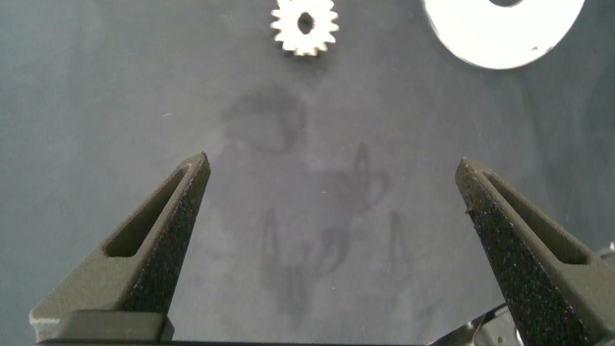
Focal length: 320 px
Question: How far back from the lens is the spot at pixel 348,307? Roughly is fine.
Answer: Approximately 294mm.

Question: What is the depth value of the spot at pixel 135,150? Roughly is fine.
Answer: Approximately 238mm.

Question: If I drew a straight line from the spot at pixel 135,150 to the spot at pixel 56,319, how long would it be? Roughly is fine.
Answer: Approximately 200mm.

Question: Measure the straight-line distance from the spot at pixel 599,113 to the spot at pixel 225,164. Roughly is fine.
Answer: Approximately 338mm.

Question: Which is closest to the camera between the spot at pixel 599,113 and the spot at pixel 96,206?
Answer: The spot at pixel 96,206.

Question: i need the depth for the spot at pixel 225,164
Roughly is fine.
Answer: Approximately 250mm.

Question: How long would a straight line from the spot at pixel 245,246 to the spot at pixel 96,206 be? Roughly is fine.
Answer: Approximately 118mm.

